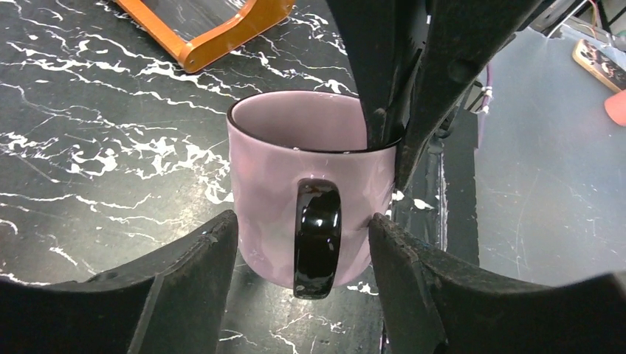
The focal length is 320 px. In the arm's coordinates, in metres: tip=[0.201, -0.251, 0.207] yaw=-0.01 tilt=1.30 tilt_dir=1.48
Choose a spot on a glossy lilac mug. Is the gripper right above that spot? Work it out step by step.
Glossy lilac mug: at (311, 181)
Spot straight below the gripper: (302, 218)
Gap right in the picture ~ -0.004 m
Gap up in the picture ~ 0.006 m
Picture right, in the arm's axes = (cos(yaw), sin(yaw)) = (cos(-0.01), sin(-0.01)) = (1.000, -0.010)
Picture up, in the arm's axes = (-sin(yaw), cos(yaw)) = (0.010, 1.000)
Move = gap right * picture right + gap up * picture up = -0.004 * (1.000, -0.010) + 0.006 * (0.010, 1.000) = (-0.004, 0.006) m
Goal = tip + move = (0.201, -0.251) + (-0.004, 0.006) = (0.197, -0.245) m
Distance to move = sqrt((-0.004)**2 + 0.006**2) = 0.007 m
Lined up (within 0.02 m)? 0.007 < 0.02, so yes
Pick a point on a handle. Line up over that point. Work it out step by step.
Handle: at (318, 212)
Spot straight below the gripper: (302, 218)
Gap right in the picture ~ -0.005 m (as if seen from straight overhead; perspective puts the point's pixel right of the landing spot)
Gap up in the picture ~ -0.009 m
Picture right, in the arm's axes = (cos(yaw), sin(yaw)) = (cos(-0.01), sin(-0.01)) = (1.000, -0.010)
Picture up, in the arm's axes = (-sin(yaw), cos(yaw)) = (0.010, 1.000)
Move = gap right * picture right + gap up * picture up = -0.005 * (1.000, -0.010) + (-0.009) * (0.010, 1.000) = (-0.005, -0.009) m
Goal = tip + move = (0.201, -0.251) + (-0.005, -0.009) = (0.196, -0.260) m
Distance to move = sqrt((-0.005)**2 + (-0.009)**2) = 0.010 m
Lined up before moving (within 0.02 m)? 0.010 < 0.02, so yes
